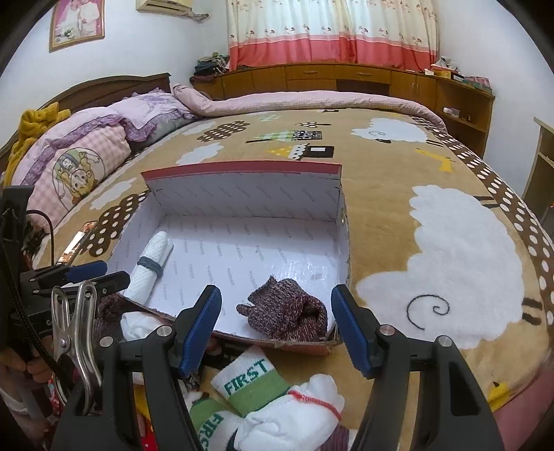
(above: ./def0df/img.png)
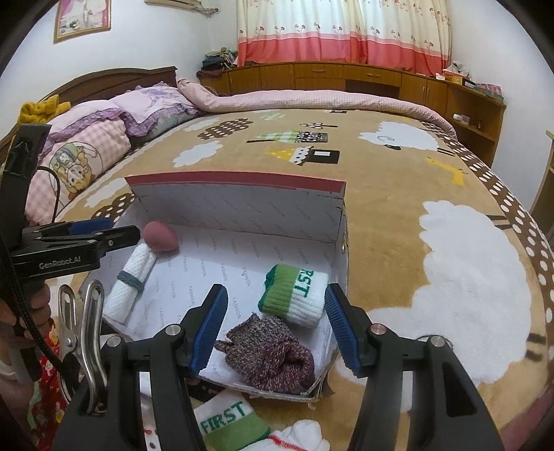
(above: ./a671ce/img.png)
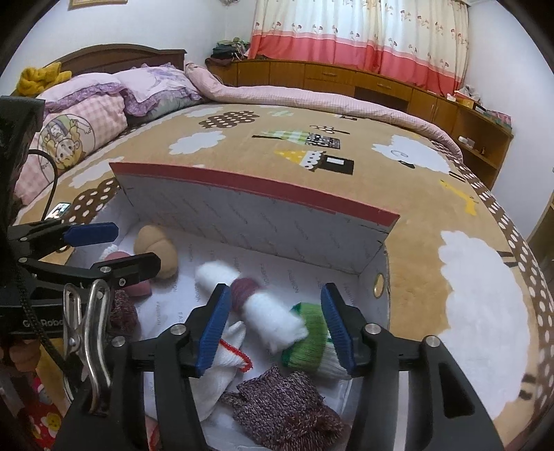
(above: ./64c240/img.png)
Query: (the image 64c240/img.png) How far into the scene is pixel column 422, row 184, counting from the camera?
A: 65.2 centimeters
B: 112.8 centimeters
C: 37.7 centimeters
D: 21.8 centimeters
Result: C
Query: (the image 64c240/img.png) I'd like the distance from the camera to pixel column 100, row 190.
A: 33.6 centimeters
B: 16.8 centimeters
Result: A
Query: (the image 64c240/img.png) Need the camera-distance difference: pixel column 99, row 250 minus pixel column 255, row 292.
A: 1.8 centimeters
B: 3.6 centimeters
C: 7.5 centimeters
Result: B
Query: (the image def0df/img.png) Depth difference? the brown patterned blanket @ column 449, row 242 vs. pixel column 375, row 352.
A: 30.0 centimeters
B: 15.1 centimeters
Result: B
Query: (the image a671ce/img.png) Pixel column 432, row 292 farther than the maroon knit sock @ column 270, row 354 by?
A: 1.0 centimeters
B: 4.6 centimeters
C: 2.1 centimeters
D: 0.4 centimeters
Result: B
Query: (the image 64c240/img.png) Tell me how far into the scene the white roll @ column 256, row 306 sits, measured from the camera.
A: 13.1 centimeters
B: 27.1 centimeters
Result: A
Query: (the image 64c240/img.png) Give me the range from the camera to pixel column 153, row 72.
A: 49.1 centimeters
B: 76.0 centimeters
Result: B
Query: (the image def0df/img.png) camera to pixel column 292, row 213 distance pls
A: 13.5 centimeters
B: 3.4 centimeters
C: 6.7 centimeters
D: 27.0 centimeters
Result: D
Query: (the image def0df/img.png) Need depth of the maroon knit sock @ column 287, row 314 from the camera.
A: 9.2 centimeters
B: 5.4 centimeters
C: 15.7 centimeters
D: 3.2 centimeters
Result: C
